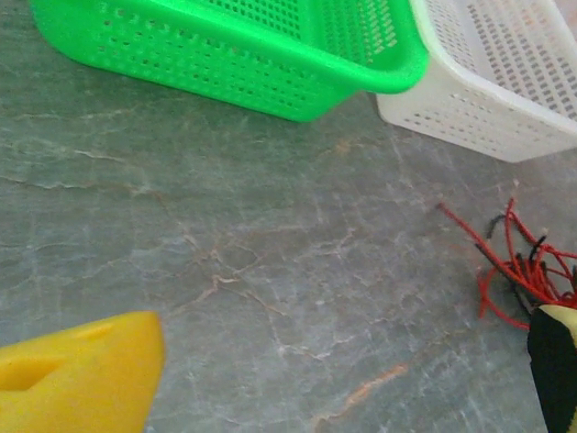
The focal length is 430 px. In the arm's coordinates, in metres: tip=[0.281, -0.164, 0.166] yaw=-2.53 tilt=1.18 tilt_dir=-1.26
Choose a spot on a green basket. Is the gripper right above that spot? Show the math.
Green basket: pixel (266, 9)
Where the gripper would land: (157, 412)
Error right in the picture ≈ 0.013 m
Error up in the picture ≈ 0.308 m
Picture right, in the arm's axes = (cos(yaw), sin(yaw)) = (cos(-2.53), sin(-2.53)) = (-0.819, -0.574)
Picture up, in the arm's axes = (-sin(yaw), cos(yaw)) = (0.574, -0.819)
Move = error right * picture right + error up * picture up = 0.013 * (-0.819, -0.574) + 0.308 * (0.574, -0.819) = (0.166, -0.260) m
Target = tip + move = (0.281, -0.164) + (0.166, -0.260) = (0.447, -0.424) m
Distance to move = sqrt(0.166^2 + (-0.260)^2) = 0.308 m
Lined up (within 0.02 m)? 0.308 >= 0.02, so no
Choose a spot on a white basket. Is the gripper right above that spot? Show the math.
White basket: pixel (472, 102)
Where the gripper would land: (157, 412)
Error right in the picture ≈ 0.165 m
Error up in the picture ≈ 0.216 m
Picture right, in the arm's axes = (cos(yaw), sin(yaw)) = (cos(-2.53), sin(-2.53)) = (-0.819, -0.574)
Picture up, in the arm's axes = (-sin(yaw), cos(yaw)) = (0.574, -0.819)
Move = error right * picture right + error up * picture up = 0.165 * (-0.819, -0.574) + 0.216 * (0.574, -0.819) = (-0.011, -0.272) m
Target = tip + move = (0.281, -0.164) + (-0.011, -0.272) = (0.270, -0.436) m
Distance to move = sqrt((-0.011)^2 + (-0.272)^2) = 0.272 m
Lined up (within 0.02 m)? 0.272 >= 0.02, so no
